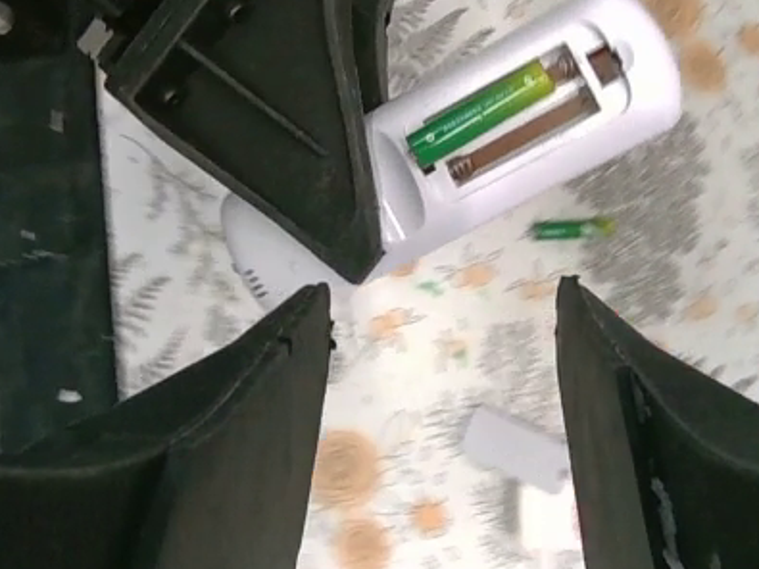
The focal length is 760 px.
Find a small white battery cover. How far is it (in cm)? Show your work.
Location: (512, 445)
Opposite edges: (506, 478), (527, 424)
Size in pixels = √((527 − 506)² + (478 − 424)²) = 58 px
Physical size ≈ 3.0 cm
Distance from the camera = focal length × physical size / size in pixels = 760 × 3.0 / 58 = 39.3 cm
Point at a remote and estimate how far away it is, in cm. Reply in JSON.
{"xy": [604, 118], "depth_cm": 20.4}
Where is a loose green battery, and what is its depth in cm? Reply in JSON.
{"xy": [571, 229], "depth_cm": 42.2}
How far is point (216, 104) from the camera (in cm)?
21.0
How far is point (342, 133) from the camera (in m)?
0.207
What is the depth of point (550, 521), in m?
0.391
